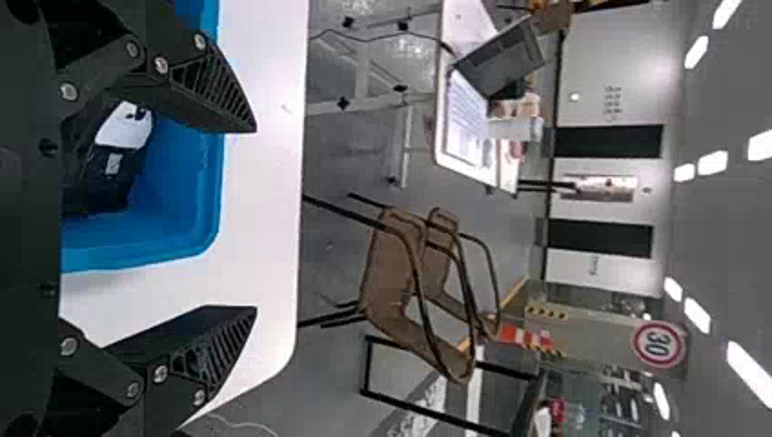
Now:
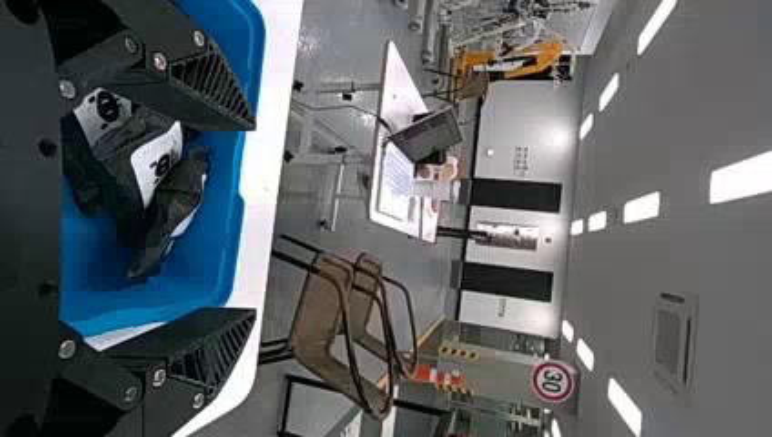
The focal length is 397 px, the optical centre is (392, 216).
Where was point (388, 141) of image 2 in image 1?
[453, 69]
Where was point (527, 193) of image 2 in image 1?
[620, 139]
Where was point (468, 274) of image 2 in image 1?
[555, 230]
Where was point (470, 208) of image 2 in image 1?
[554, 161]
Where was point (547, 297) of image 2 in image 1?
[646, 253]
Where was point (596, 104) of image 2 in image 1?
[710, 22]
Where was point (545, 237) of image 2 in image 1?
[643, 187]
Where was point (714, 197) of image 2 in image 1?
out of view
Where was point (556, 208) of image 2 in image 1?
[656, 153]
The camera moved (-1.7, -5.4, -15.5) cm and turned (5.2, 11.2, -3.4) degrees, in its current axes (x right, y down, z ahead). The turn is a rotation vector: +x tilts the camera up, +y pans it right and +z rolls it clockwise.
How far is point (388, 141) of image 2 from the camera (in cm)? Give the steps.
In image 1: (453, 69)
Lens distortion: small
With the camera's turn undone = (453, 69) rotated by (-5.2, -11.2, 3.4) degrees = (381, 112)
Parallax in y = 112 - 141 = -29 px
Pixels from centre = 112 - 216 = -104 px
Depth = (focal length * move down - pixels from centre * move ahead) / parallax = (397 * (-5.4) - (-104) * (-15.5)) / (-29) = (-2143.8 - 1612) / (-29) = -3755.8 / (-29) = 129.5 cm
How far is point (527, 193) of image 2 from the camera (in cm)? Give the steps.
In image 1: (620, 139)
Lens distortion: small
With the camera's turn undone = (620, 139) rotated by (-5.2, -11.2, 3.4) degrees = (527, 191)
Parallax in y = 191 - 193 = -2 px, too small to triangulate
Depth by eye ~ 845.8 cm
